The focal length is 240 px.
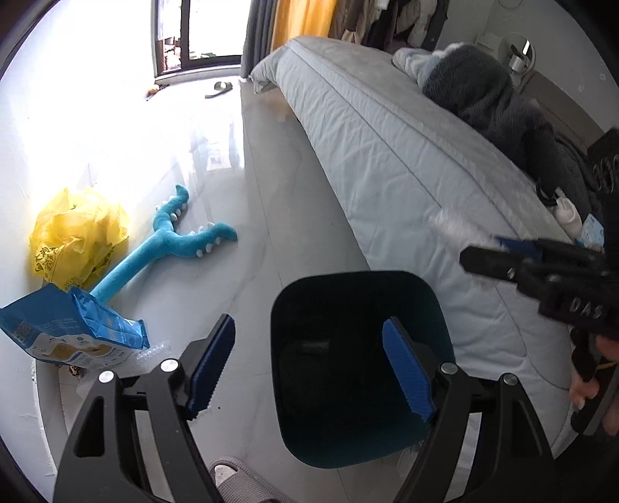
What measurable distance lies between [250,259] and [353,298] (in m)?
0.35

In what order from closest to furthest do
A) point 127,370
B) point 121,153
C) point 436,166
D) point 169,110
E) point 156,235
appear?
point 436,166 → point 127,370 → point 156,235 → point 121,153 → point 169,110

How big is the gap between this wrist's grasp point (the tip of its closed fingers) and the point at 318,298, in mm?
161

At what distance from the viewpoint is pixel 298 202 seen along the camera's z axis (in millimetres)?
724

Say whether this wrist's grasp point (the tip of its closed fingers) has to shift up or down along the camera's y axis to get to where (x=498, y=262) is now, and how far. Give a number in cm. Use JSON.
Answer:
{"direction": "up", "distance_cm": 3.1}

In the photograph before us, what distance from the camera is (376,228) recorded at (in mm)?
378

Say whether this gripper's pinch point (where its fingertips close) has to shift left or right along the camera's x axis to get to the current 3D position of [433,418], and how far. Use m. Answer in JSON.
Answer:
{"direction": "right", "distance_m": 0.042}

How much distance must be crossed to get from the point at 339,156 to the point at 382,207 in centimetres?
16.3

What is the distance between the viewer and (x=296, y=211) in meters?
0.71

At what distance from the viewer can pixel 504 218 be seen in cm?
18.7

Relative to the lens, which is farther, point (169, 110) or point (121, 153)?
point (169, 110)

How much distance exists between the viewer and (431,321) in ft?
0.93

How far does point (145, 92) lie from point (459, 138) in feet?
6.17

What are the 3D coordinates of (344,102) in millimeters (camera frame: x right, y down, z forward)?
(76, -321, 419)

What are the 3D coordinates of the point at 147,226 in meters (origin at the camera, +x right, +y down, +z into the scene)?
(-0.477, -0.088, 0.589)

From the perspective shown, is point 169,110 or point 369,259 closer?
point 369,259

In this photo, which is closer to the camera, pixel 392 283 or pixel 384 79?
pixel 392 283

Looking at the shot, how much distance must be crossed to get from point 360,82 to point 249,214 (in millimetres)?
464

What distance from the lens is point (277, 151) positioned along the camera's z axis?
86.2cm

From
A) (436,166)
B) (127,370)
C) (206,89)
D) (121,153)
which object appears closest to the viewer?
(436,166)

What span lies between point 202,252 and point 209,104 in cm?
101.9

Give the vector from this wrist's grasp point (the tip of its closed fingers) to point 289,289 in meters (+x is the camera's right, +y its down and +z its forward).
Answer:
(-0.020, 0.002, 0.132)

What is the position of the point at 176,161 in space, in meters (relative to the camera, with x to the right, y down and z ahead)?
(-0.500, -0.365, 0.761)

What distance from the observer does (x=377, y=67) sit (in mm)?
396

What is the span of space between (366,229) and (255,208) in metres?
0.40

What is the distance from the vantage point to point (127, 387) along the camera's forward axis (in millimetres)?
64

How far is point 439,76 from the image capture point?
0.910 ft
